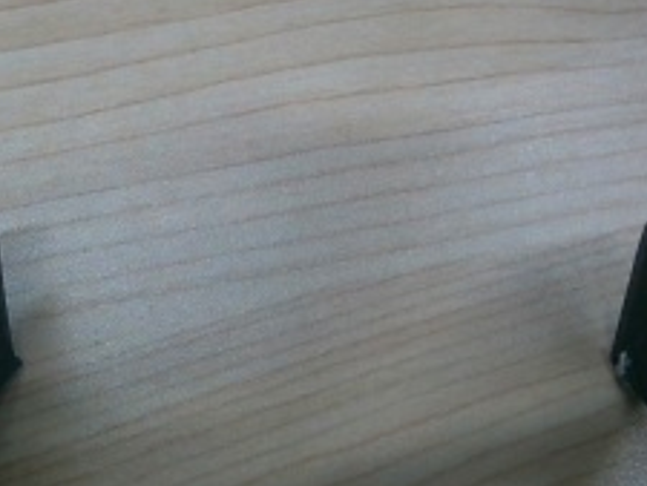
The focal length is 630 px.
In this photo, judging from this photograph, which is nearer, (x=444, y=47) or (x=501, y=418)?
(x=501, y=418)

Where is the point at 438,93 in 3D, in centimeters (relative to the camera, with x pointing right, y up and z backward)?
(2.2, 2.9, -12.1)

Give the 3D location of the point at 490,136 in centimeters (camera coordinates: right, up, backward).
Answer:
(3.0, 2.0, -11.9)

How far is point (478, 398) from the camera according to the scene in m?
0.10

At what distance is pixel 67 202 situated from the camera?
0.10m

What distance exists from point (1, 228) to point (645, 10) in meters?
0.13

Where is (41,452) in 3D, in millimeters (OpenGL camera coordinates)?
(-42, -31, -89)

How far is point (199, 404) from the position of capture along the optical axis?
9.4 centimetres

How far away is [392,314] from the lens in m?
0.10

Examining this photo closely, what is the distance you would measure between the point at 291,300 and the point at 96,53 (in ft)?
0.20

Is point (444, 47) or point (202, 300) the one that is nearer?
point (202, 300)

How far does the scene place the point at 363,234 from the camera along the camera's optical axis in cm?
10.8

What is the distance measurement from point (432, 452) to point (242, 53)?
0.08 metres

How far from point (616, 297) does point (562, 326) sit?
0.01 metres

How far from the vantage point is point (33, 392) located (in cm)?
9.2

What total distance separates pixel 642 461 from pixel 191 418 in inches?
2.65

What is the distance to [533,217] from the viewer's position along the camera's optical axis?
0.371 feet

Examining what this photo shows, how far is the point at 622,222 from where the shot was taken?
11.4 cm

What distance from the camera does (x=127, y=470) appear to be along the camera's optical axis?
0.09m

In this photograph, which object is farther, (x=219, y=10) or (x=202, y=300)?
(x=219, y=10)

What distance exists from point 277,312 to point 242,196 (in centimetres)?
2.2
